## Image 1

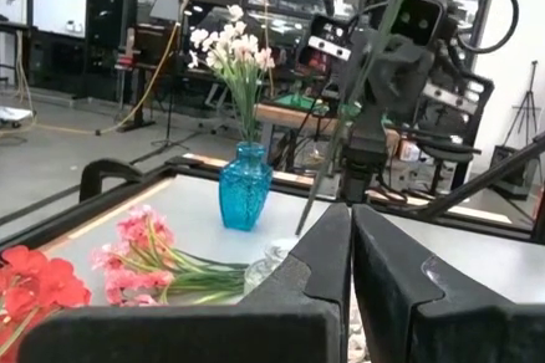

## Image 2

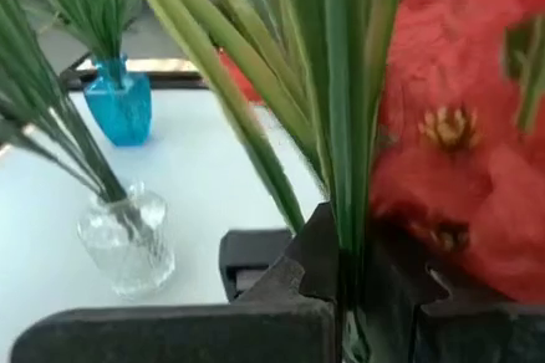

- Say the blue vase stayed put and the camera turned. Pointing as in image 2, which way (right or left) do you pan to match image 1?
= left
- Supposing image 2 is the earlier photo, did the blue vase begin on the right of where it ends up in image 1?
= no
